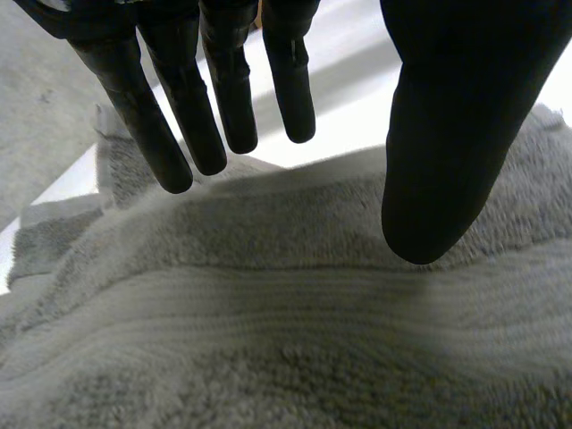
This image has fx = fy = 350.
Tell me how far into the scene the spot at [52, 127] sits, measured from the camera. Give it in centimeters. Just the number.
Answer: 61.3
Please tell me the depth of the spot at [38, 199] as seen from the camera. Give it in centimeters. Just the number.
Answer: 56.2
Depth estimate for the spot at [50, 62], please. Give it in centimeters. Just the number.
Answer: 62.7
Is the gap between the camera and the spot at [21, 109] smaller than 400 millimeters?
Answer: no
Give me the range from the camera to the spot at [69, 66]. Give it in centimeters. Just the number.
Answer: 65.5
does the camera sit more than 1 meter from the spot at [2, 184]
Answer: no
